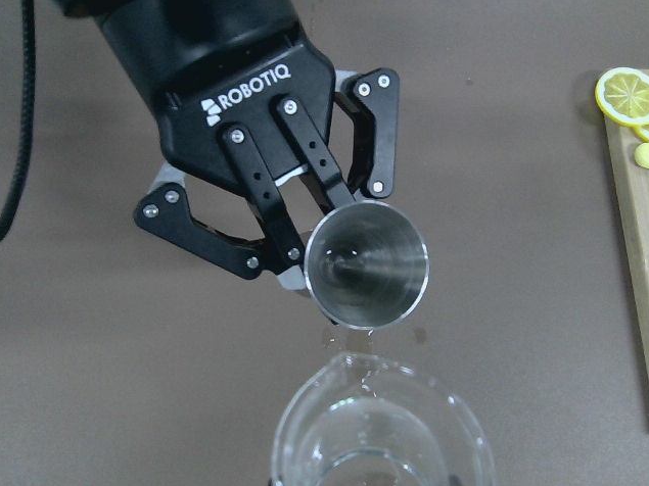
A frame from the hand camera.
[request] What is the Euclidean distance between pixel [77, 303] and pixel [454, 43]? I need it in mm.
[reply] 397 millimeters
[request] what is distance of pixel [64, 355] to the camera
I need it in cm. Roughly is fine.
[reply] Roughly 35 centimeters.
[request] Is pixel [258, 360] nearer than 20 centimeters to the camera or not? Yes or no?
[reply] no
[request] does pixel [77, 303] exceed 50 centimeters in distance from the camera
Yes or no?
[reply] no
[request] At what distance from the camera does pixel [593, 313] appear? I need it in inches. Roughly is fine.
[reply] 16 inches, roughly.
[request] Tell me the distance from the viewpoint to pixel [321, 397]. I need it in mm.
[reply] Depth: 365 millimeters.
